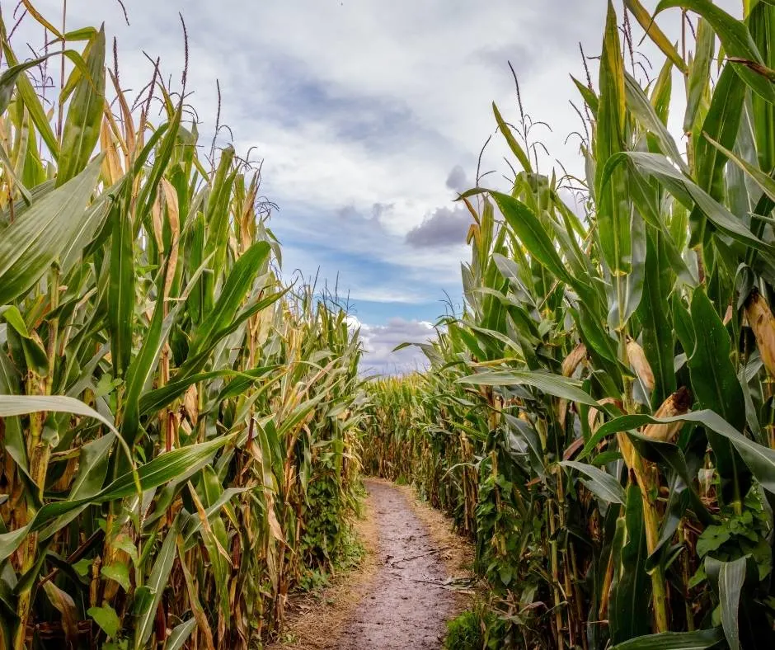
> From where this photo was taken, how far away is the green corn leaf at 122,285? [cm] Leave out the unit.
194.6
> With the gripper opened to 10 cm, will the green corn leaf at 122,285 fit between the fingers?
Yes.
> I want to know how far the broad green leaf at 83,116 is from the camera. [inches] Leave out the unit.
78.0
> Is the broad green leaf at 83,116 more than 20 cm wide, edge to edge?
No.
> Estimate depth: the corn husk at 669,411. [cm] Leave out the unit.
188.0
